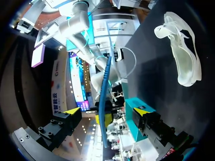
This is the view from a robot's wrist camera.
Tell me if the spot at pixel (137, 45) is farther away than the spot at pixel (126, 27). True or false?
False.
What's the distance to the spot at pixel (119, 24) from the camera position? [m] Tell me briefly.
Maybe 2.33 meters.
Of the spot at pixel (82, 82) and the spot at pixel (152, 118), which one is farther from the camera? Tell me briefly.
I'd go with the spot at pixel (82, 82).
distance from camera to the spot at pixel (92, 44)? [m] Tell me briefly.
Approximately 1.31 meters.
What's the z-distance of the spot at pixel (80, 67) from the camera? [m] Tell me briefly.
That's 6.02 meters.
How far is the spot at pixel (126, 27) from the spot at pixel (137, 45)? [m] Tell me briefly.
approx 2.29 meters
